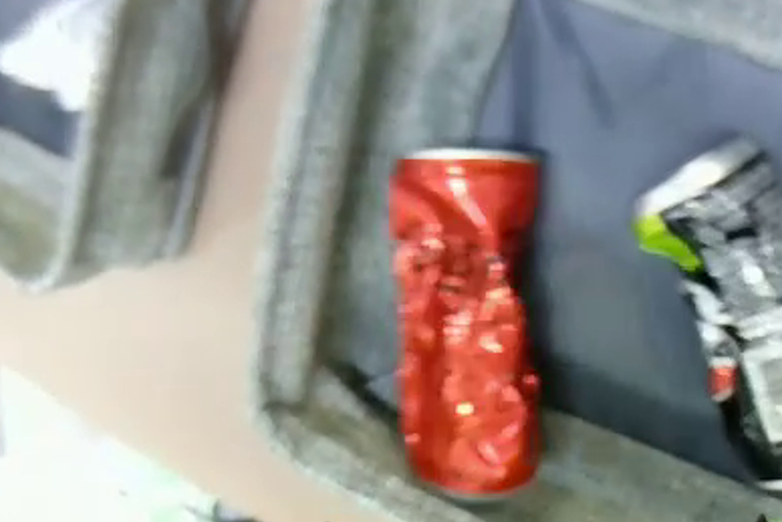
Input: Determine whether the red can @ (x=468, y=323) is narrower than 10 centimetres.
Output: Yes
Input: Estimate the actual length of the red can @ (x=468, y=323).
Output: 12.3 centimetres
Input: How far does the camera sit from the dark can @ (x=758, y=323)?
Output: 22.9 centimetres
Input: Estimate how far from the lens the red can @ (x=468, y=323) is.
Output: 25.5 centimetres
